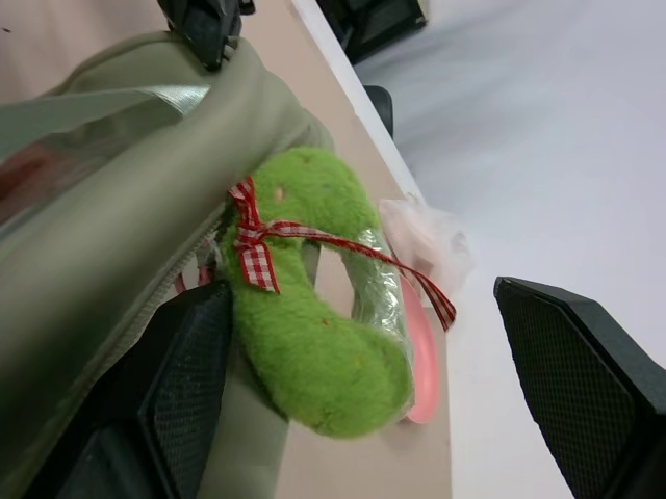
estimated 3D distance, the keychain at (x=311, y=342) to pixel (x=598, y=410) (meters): 0.053
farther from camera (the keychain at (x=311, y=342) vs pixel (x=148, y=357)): keychain at (x=311, y=342)
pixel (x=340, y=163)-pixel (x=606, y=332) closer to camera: pixel (x=606, y=332)
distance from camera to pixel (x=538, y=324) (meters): 0.081
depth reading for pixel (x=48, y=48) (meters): 0.249
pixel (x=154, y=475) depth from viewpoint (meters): 0.061
